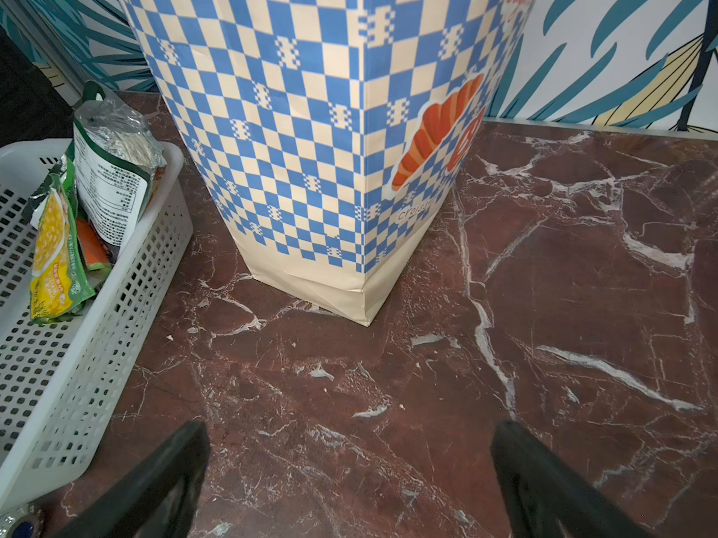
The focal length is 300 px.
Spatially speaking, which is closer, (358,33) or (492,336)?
(358,33)

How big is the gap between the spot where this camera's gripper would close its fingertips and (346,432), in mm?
208

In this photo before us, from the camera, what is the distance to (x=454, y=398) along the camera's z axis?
0.954 feet

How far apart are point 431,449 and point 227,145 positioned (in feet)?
0.923

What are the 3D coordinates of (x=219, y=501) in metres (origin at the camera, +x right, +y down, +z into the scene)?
(-0.123, 0.190, 0.263)

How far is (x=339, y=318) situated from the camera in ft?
1.101

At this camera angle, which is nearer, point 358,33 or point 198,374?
point 358,33

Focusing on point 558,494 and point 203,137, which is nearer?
point 558,494

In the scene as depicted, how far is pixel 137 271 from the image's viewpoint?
29.0 cm

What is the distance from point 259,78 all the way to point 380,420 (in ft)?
0.885

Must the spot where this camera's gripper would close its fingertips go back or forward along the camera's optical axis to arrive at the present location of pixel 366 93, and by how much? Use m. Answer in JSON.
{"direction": "forward", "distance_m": 0.037}

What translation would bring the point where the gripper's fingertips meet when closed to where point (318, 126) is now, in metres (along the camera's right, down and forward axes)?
(-0.018, -0.118, 0.059)

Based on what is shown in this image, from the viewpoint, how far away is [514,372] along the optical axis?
29.8cm

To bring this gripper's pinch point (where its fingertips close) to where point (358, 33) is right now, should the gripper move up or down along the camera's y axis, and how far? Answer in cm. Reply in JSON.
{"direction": "up", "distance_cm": 13.4}

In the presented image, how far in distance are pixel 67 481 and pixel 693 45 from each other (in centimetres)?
80.0

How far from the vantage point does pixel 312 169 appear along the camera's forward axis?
179 mm

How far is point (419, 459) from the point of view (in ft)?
0.885

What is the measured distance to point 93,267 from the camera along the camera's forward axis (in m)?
0.278

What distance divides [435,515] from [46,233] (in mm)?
463

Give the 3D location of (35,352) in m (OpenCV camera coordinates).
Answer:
(-0.373, 0.090, 0.335)

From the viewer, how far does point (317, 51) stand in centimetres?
12.6

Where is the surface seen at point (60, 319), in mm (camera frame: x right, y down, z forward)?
(-354, 56, 346)

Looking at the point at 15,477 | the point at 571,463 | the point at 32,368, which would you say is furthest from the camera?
the point at 32,368

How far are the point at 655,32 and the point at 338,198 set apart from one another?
0.481 m

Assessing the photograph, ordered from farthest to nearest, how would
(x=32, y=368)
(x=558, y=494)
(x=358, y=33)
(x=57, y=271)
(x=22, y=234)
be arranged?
1. (x=22, y=234)
2. (x=32, y=368)
3. (x=57, y=271)
4. (x=358, y=33)
5. (x=558, y=494)

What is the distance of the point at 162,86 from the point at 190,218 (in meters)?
0.265

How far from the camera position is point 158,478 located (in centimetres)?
7.2
